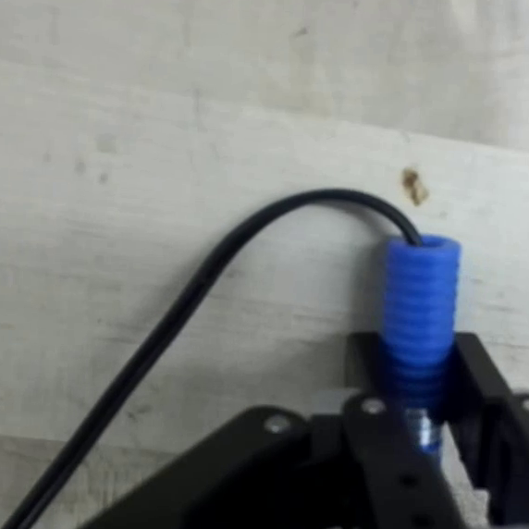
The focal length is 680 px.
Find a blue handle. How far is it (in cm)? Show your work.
Pixel: (422, 299)
Edges: (383, 319), (454, 325)
Size in the image = sqrt((454 - 383)**2 + (325 - 319)**2) = 71 px
Physical size ~ 1.6 cm
Depth = focal length * physical size / size in the image = 680 * 1.6 / 71 = 15.3 cm
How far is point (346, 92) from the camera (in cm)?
15.0
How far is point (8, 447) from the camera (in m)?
0.18
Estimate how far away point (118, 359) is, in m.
0.17
